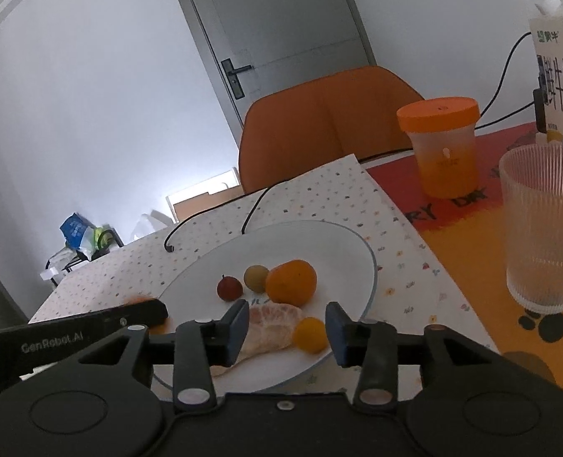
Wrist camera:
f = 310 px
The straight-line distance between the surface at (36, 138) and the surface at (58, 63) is 0.53 m.
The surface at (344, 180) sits 0.48 m from the camera.
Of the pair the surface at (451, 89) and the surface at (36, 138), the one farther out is the surface at (36, 138).
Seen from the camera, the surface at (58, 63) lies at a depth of 1.38 m.
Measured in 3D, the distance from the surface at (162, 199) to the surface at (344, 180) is 1.60 m.
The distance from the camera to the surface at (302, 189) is 0.49 m.
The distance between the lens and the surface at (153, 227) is 1.68 m.
